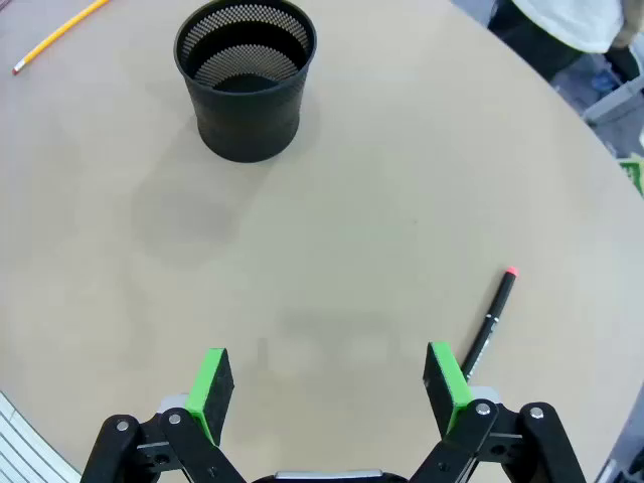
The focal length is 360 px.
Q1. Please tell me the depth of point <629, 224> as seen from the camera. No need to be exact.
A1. 0.34 metres

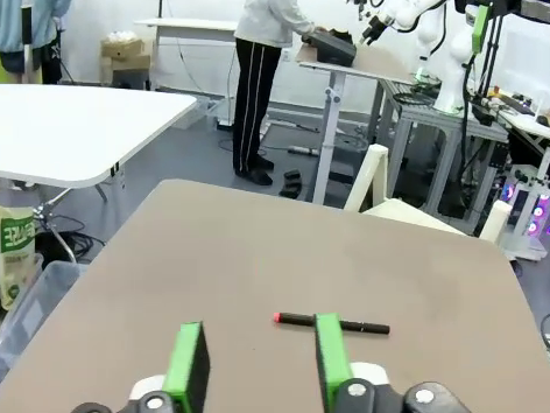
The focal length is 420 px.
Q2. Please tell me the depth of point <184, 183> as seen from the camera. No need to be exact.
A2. 0.71 metres

